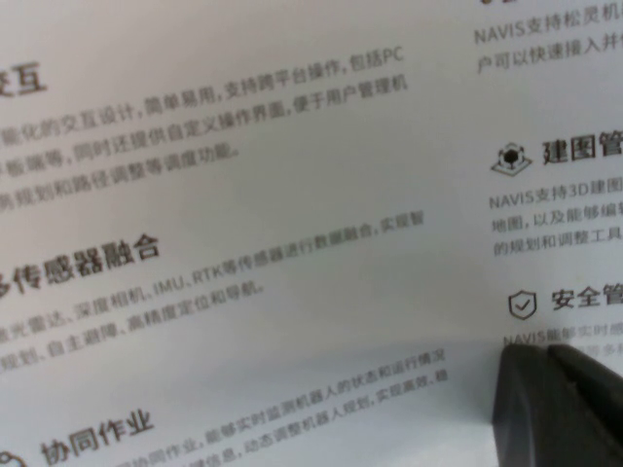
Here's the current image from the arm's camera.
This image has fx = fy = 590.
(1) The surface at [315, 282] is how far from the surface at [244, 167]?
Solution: Looks like 2.3 centimeters.
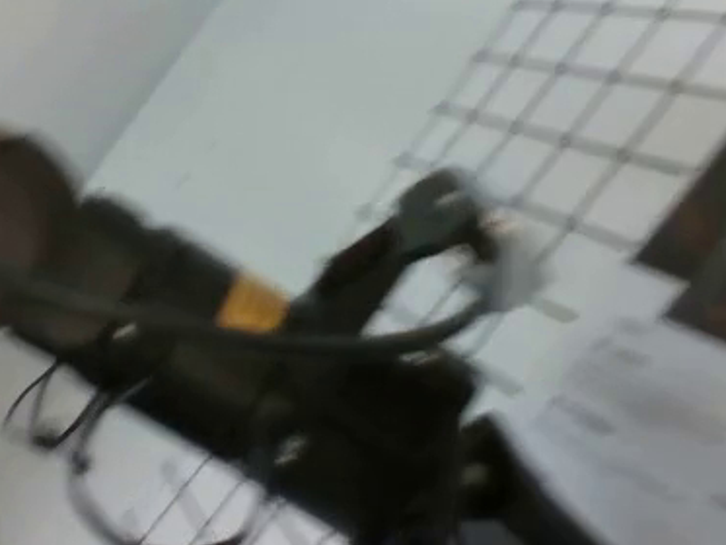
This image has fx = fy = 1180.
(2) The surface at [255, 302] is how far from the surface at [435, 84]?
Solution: Looks like 34.6 centimeters.
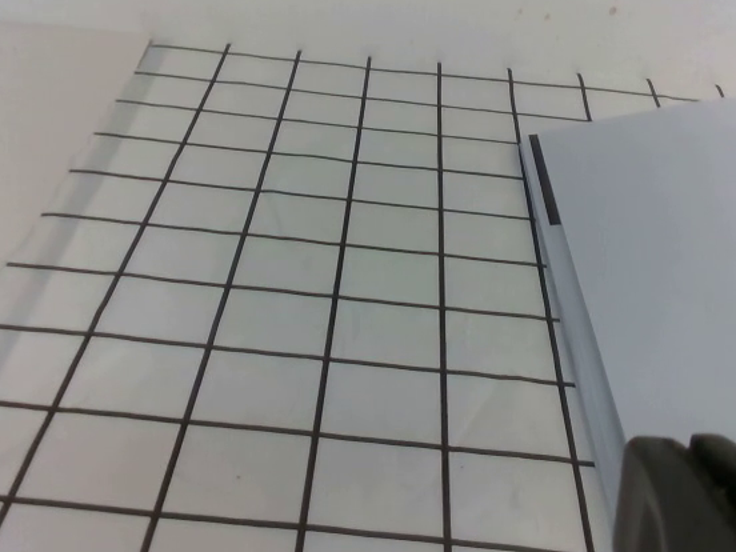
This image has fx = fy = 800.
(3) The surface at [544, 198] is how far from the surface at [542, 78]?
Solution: Looks like 15.1 centimeters.
